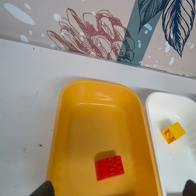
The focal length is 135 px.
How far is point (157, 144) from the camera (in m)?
0.320
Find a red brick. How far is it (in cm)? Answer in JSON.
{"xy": [109, 168], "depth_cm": 24.2}
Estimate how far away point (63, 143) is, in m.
0.254
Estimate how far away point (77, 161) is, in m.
0.250
